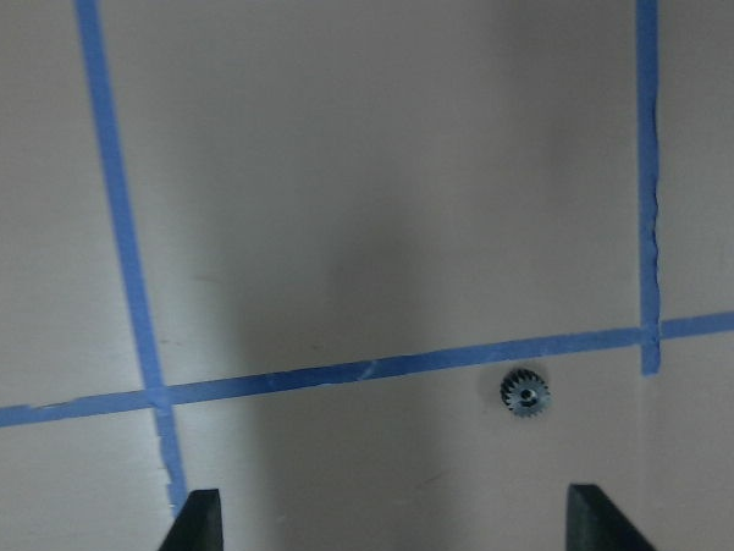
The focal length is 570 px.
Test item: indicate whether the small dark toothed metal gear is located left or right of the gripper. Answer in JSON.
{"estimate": "right"}

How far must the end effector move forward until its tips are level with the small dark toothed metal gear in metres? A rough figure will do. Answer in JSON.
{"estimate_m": 0.12}

